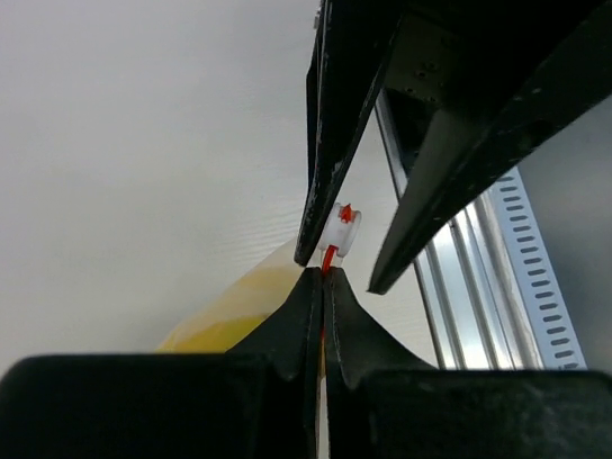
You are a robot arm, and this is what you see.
> closer to camera: the point at (75, 245) or the point at (312, 12)?
point at (75, 245)
> What's the distance to the point at (23, 30) from the camera position (cm)?
47.6
> I need the actual distance from the point at (23, 30) to the point at (268, 115), not the on-screen one. Use cm.
28.4
> How far apart are the point at (312, 12) and the point at (201, 146) in real space, point to point (cm)?
21.1
> Can you tell me whether the point at (303, 298) or the point at (201, 146) is closer to the camera?
point at (303, 298)
> From the camera's point of view, is the point at (485, 240) more than 20 centimeters away? (yes/no)
yes
> Find the depth of the point at (268, 115). Use cm.
45.7
